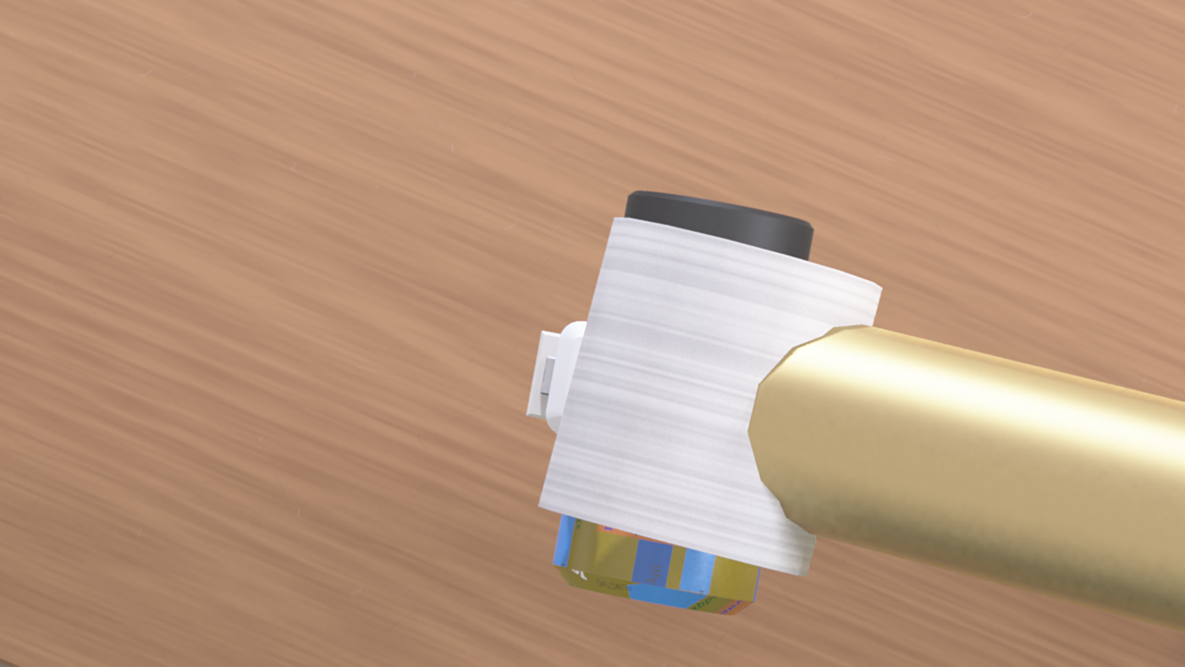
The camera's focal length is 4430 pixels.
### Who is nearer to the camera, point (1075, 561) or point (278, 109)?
point (1075, 561)

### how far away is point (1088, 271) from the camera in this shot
5.9 feet

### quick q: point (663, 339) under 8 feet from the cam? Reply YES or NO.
YES

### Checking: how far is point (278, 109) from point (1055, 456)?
2.1 feet

